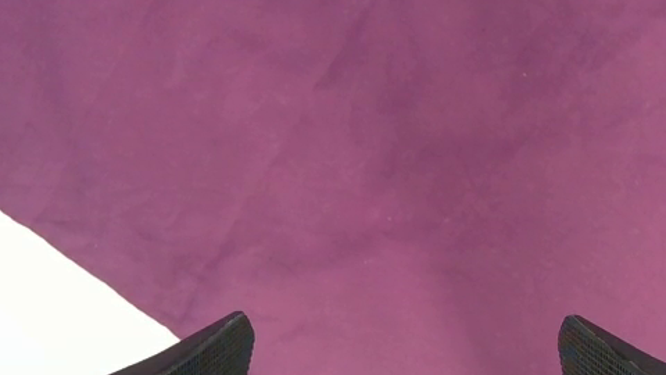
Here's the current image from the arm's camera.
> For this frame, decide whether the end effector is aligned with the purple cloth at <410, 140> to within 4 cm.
No
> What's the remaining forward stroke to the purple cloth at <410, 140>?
Around 7.3 in forward.
